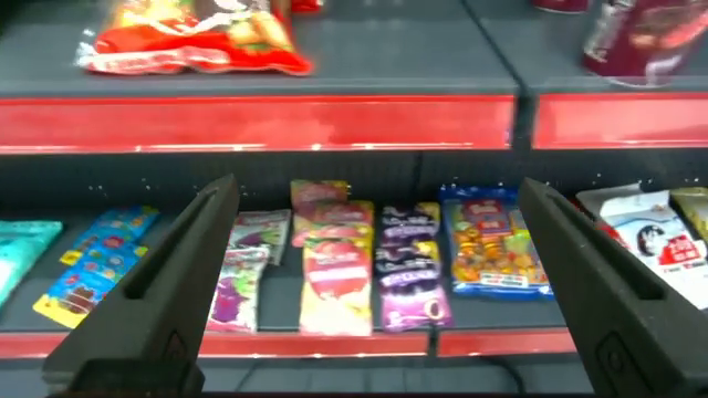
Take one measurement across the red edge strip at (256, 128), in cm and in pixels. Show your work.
Actual span ≈ 4.2 cm
Endpoints: (256, 96), (257, 150)
Apparent span = √((257 − 256)² + (150 − 96)²) = 54 px
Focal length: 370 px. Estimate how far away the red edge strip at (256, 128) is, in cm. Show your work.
Depth = focal length × actual span / apparent span = 370 × 4.2 / 54 = 28.8 cm
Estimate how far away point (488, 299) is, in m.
0.594
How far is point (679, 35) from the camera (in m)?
0.245
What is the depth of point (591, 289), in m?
0.087
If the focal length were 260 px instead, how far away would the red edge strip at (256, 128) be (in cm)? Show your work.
Depth = focal length × actual span / apparent span = 260 × 4.2 / 54 = 20.2 cm
